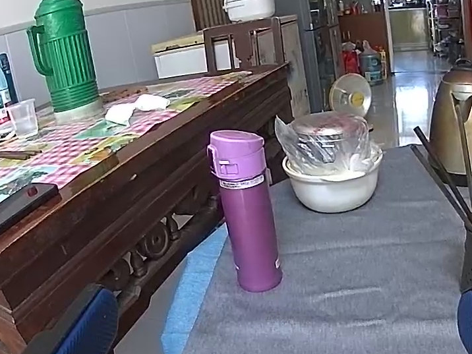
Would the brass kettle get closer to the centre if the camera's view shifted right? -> yes
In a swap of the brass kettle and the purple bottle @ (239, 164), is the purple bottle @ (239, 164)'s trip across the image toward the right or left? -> right
